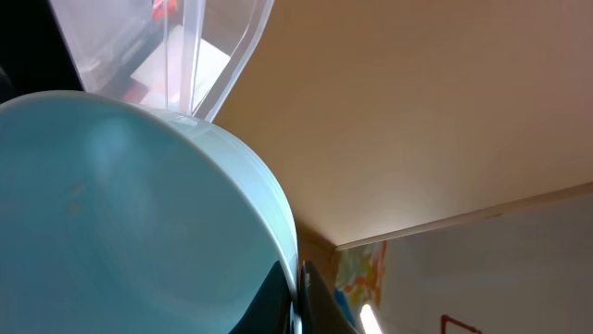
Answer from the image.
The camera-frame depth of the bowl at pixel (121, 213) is 13.5 centimeters.
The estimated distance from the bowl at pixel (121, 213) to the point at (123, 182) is 1.6 centimeters.
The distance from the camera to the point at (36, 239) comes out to 11.8 centimeters.
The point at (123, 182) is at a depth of 12.9 centimeters.
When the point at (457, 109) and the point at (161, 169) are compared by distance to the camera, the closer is the point at (161, 169).
